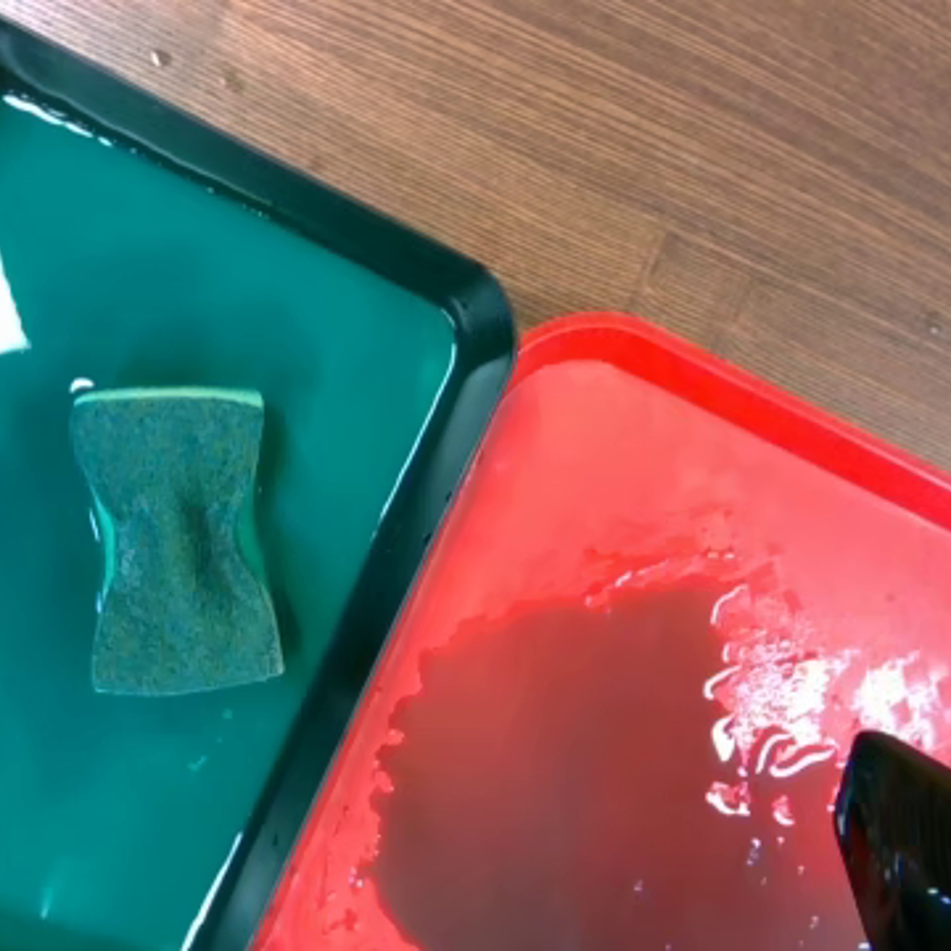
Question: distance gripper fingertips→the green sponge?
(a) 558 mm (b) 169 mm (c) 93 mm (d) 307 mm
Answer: b

